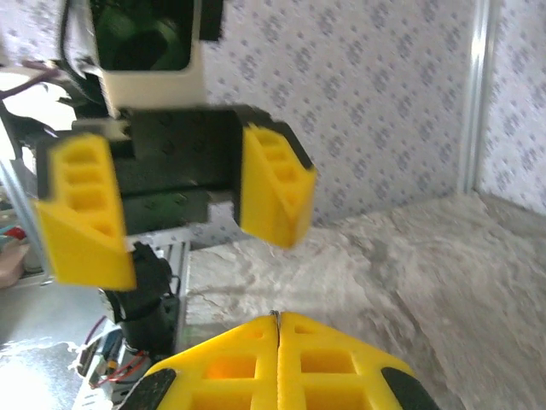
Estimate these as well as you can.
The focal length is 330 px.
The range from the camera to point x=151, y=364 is 0.444 m.
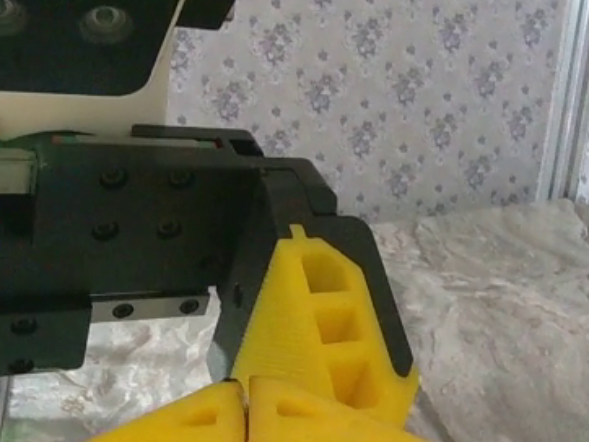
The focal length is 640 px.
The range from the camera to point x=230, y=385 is 0.090 m.
